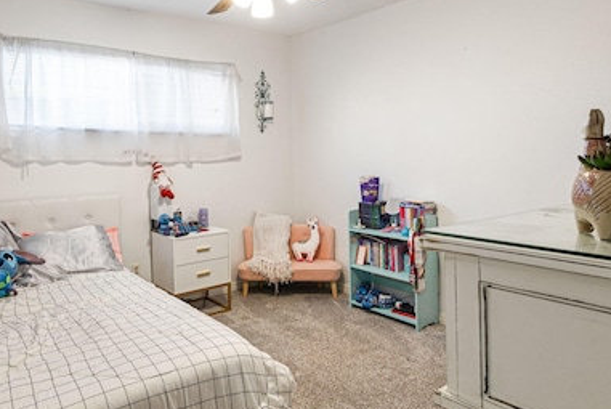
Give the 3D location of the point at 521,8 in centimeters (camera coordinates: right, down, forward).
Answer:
(137, -126, 284)

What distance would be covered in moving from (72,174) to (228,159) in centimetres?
138

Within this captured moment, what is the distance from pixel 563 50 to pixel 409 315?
6.75ft

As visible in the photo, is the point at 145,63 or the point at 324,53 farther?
the point at 324,53

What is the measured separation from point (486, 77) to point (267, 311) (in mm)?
2386

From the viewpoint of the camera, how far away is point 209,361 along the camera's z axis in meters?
1.72

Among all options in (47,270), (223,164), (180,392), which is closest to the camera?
(180,392)

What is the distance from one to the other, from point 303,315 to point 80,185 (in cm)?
200

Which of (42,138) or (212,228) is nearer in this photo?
(42,138)

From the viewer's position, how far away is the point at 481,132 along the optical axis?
314cm

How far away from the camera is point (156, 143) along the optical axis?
3633 mm

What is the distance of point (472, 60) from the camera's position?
3115mm

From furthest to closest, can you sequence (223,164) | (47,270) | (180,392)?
(223,164), (47,270), (180,392)

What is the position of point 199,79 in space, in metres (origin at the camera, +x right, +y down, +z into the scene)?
(-0.96, -1.13, 3.83)

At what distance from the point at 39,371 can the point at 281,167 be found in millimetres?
3179

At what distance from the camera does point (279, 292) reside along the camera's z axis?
13.6ft

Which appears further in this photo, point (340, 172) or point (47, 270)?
point (340, 172)

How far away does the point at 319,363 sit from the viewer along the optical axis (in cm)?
284

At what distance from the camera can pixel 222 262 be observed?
12.1 feet

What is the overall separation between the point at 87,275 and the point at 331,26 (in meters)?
2.95

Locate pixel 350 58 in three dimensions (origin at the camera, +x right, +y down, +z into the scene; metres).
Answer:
(0.39, -1.32, 3.91)

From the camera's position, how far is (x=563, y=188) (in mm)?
2825

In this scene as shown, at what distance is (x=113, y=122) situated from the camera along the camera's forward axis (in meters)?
3.36
